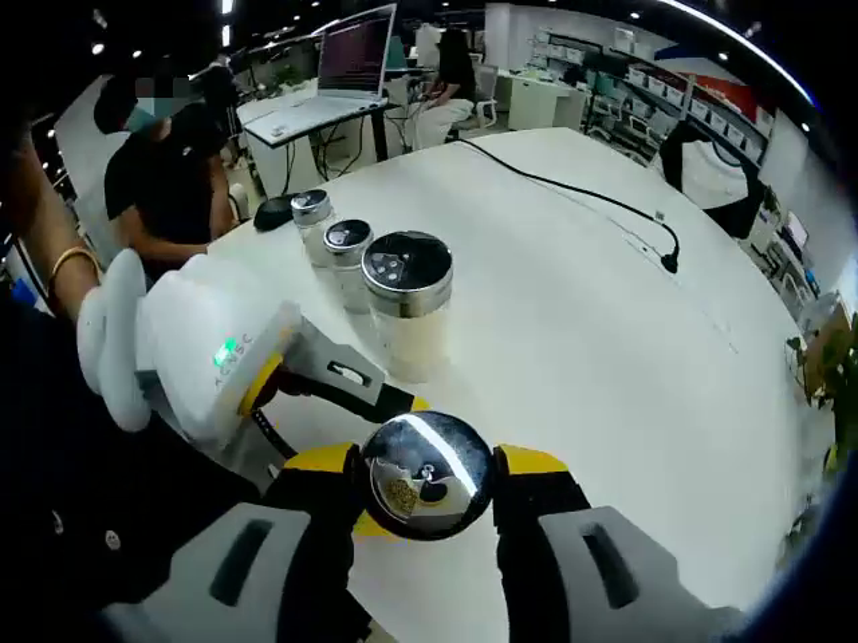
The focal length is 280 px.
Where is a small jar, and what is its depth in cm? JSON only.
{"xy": [346, 237], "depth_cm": 22.6}
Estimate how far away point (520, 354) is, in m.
0.26
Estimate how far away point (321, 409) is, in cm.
22.8
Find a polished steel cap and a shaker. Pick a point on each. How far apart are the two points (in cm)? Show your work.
Polished steel cap: at (426, 461), depth: about 10.1 cm
Shaker: at (406, 267), depth: about 15.5 cm
Difference in the image plane: about 8.6 cm
Depth difference = 15.5 - 10.1 = 5.4 cm
Total distance = sqrt(difference in the image plane^2 + depth difference^2) = sqrt(8.6^2 + 5.4^2) = 10.2 cm
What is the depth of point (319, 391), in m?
0.15
